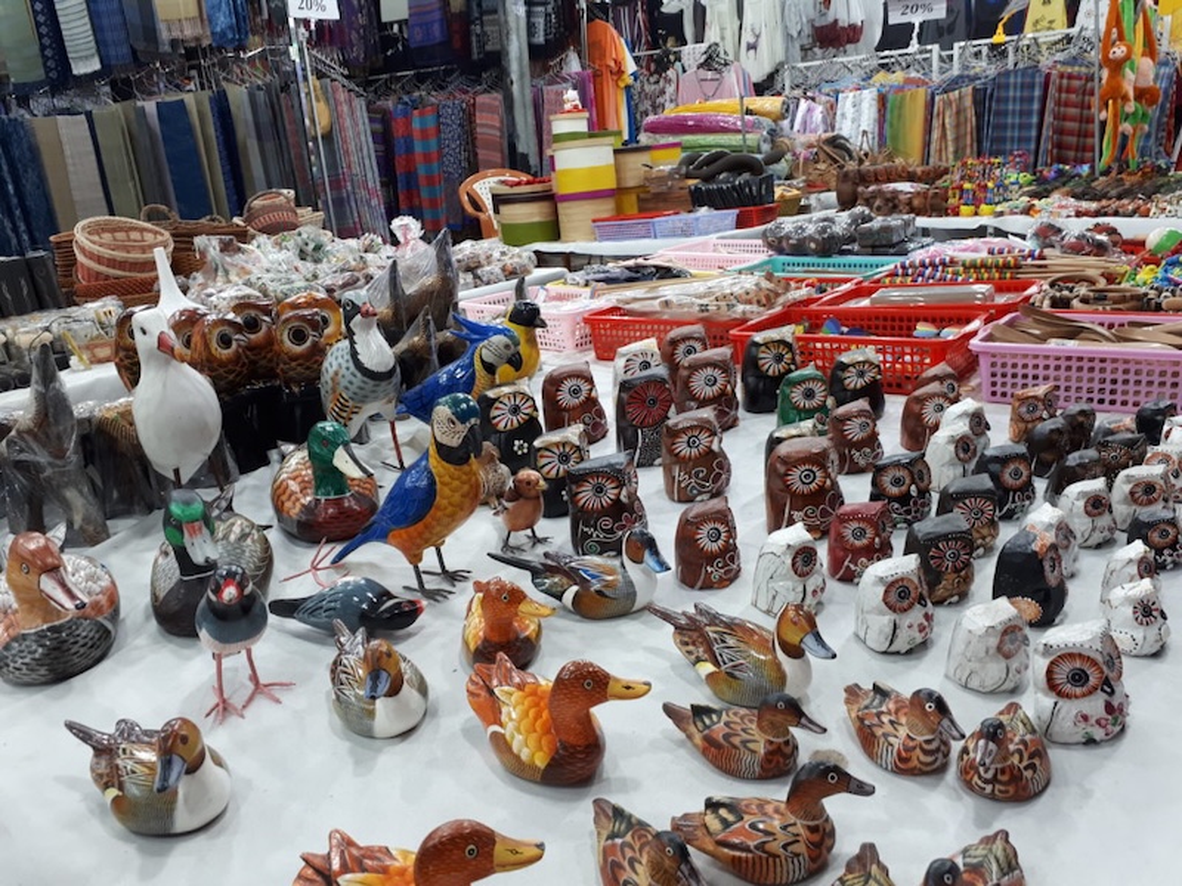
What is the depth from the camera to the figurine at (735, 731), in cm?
68.4
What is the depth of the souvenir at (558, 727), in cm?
69.3
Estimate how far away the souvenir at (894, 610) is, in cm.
67.1
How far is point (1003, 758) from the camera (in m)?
0.487
